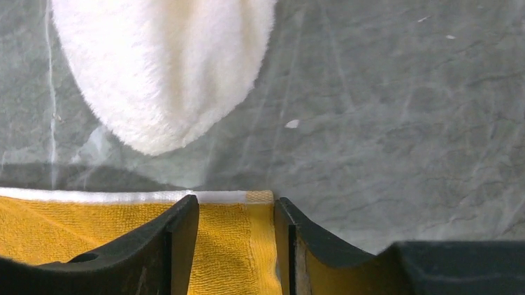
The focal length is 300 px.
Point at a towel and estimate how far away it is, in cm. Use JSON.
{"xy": [164, 56], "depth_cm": 10.1}
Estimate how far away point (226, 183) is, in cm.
15.6
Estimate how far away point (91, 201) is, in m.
0.17
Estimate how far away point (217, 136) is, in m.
0.15
